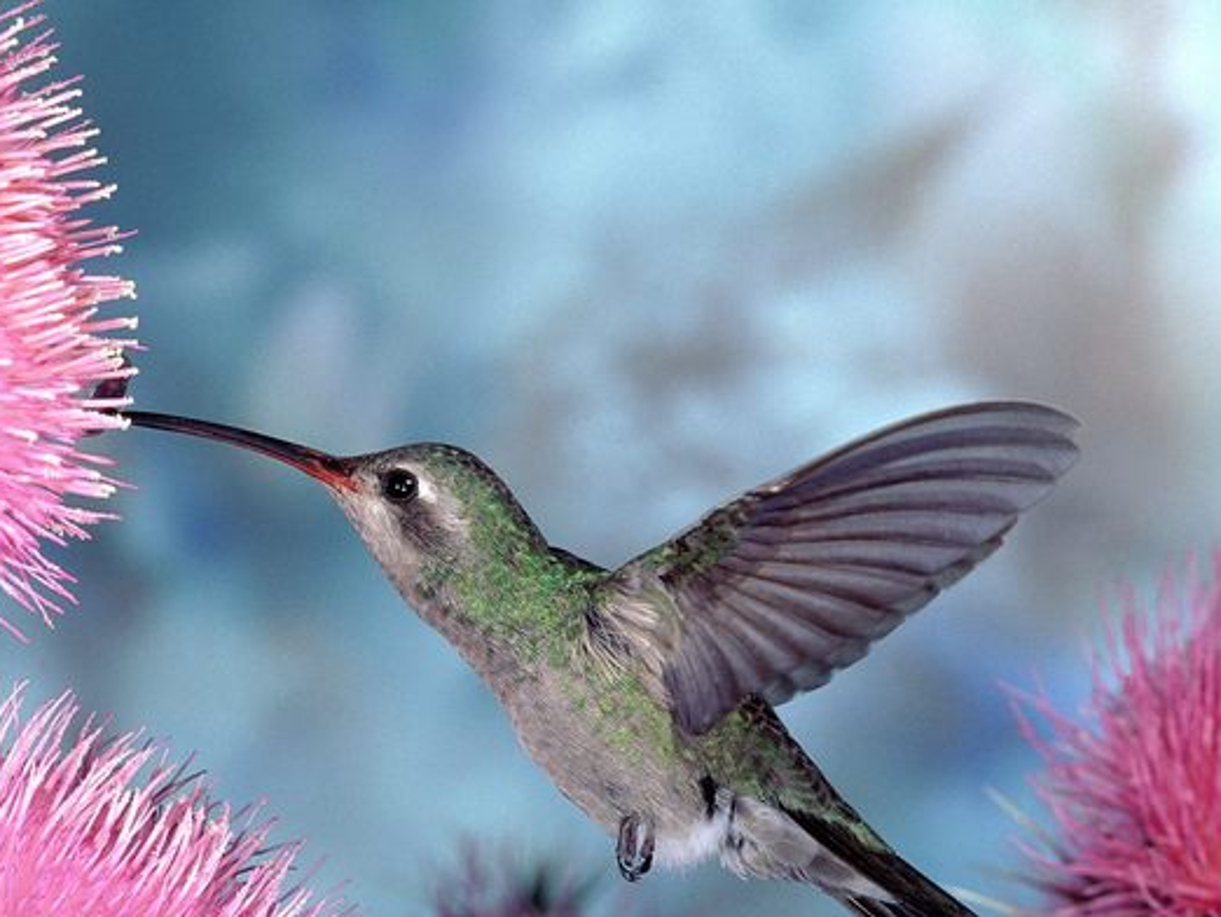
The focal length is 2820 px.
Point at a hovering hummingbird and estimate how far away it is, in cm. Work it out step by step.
Pixel: (707, 635)
Edge pixels: (132, 417), (861, 656)
Size in the image = sqrt((861 - 132)**2 + (656 - 417)**2) = 767 px
Real size ~ 7.3 cm
Distance = focal length * real size / size in the image = 2820 * 7.3 / 767 = 26.8 cm
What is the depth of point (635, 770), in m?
0.271
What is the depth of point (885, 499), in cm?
25.5
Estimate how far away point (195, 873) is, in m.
0.217
